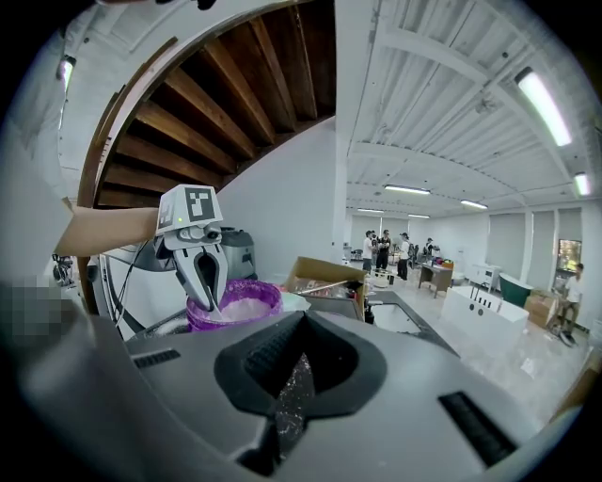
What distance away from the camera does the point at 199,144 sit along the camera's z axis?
91.2cm

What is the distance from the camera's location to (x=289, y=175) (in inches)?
57.82

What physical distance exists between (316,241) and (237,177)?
1.200 meters

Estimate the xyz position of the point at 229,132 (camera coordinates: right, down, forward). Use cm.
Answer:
(-64.2, -94.3, 96.9)

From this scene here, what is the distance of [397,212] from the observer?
4.190 metres

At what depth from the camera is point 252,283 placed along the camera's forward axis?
0.993 ft

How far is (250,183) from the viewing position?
1.510 meters

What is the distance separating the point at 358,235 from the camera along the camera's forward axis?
4.794 metres

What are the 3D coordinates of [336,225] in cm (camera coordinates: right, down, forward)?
(38.0, -18.5, 164.9)

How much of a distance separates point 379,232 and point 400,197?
139.6cm

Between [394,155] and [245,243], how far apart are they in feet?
8.276

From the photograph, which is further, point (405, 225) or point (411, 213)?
point (405, 225)

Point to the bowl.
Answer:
[235,306]

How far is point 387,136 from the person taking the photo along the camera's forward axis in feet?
5.368

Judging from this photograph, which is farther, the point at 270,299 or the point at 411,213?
the point at 411,213

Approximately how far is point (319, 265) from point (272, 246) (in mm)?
684

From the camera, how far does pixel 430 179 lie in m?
2.449
